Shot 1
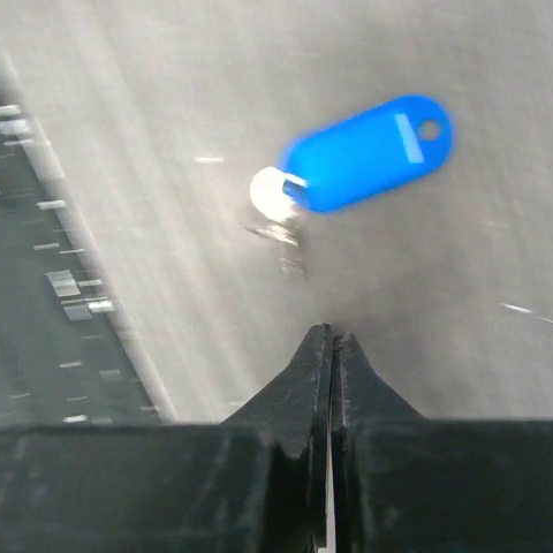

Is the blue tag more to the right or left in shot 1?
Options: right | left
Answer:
right
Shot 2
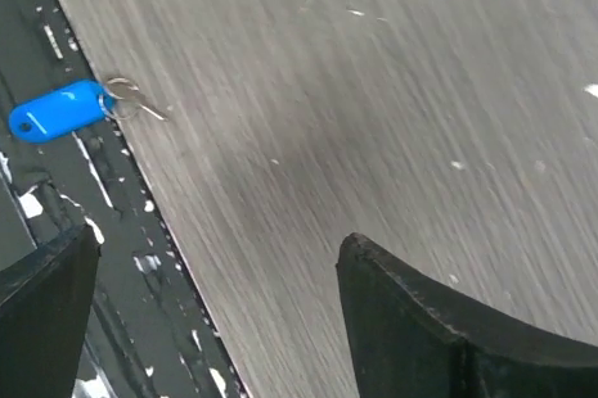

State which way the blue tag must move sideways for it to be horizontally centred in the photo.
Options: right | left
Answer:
right
